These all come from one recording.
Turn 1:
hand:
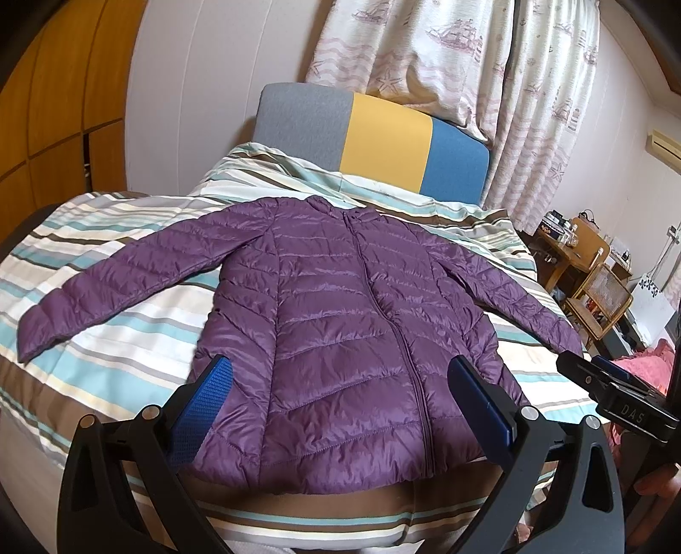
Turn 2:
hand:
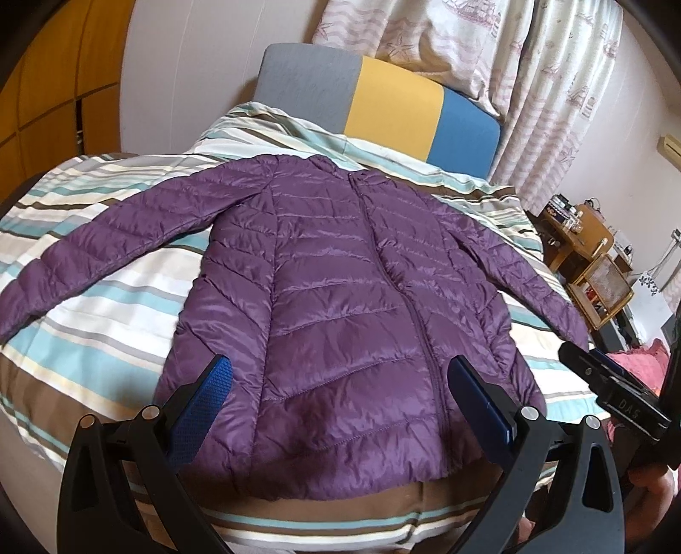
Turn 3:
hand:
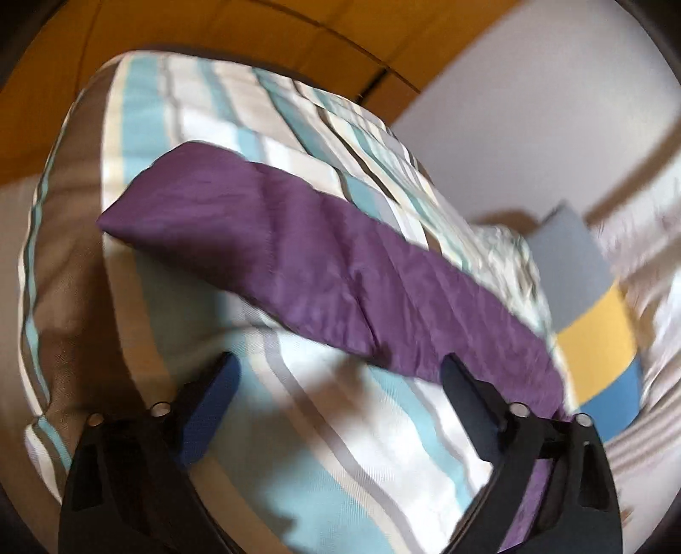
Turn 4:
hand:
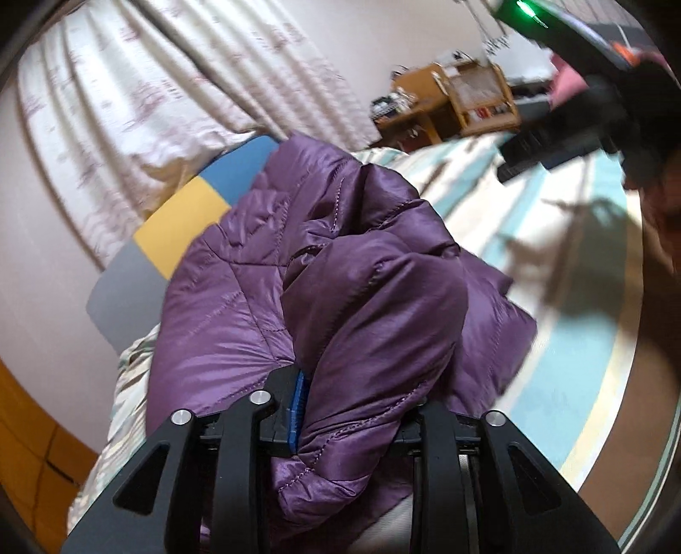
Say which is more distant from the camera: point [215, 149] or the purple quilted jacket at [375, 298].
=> point [215, 149]
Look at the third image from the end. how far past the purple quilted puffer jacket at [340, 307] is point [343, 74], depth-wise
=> 0.527 meters
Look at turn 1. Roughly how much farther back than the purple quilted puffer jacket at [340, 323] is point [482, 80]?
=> 0.599 meters
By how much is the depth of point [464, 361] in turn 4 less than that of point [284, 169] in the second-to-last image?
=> 0.108 meters
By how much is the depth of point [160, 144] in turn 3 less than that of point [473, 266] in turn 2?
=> 0.296 meters
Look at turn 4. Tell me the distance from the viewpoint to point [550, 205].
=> 0.180 meters
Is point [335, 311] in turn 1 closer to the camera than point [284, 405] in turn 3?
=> no
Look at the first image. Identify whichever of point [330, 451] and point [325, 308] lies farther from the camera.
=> point [325, 308]
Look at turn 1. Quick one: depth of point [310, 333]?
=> 0.288 meters
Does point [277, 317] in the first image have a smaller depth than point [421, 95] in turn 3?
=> yes
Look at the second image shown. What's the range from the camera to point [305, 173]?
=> 0.460 meters
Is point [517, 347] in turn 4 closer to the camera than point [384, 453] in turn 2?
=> yes
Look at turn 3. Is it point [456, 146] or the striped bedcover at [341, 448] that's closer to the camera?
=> the striped bedcover at [341, 448]
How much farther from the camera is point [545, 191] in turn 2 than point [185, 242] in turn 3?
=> 1.118 meters
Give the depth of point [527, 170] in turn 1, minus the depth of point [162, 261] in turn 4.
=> 0.317 meters
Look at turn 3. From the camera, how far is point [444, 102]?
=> 1.122 meters
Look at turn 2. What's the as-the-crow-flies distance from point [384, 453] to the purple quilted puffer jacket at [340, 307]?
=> 0.139 meters
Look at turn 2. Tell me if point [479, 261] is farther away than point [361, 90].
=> no
